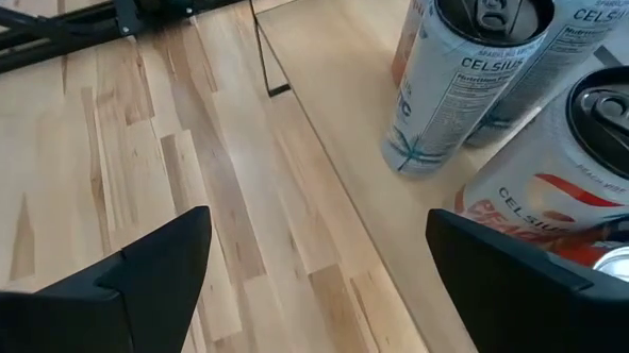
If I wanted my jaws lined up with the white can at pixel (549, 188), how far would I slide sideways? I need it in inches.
4.1 inches right

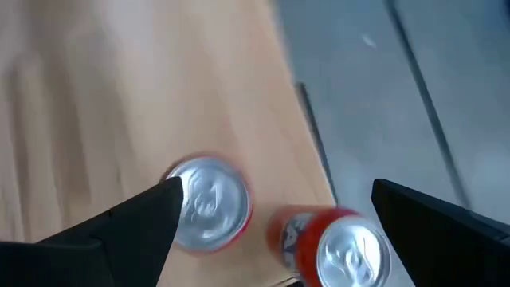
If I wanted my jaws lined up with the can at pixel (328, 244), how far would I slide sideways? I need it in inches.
1.3 inches right

